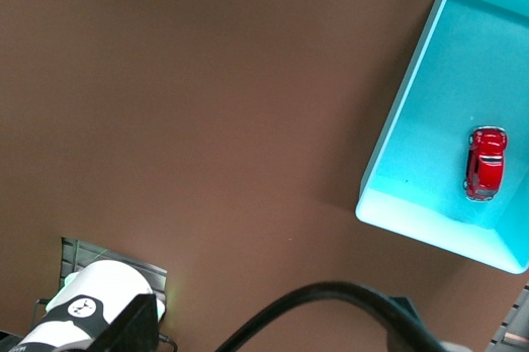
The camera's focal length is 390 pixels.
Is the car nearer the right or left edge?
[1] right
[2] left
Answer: 1
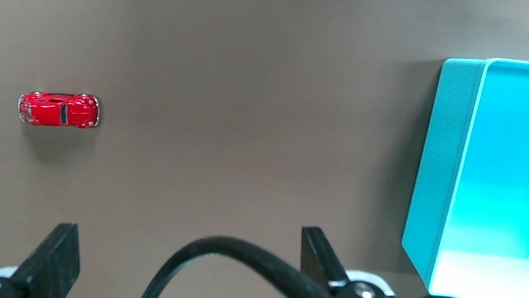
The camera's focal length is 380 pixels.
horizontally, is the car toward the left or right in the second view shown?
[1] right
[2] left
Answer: 2
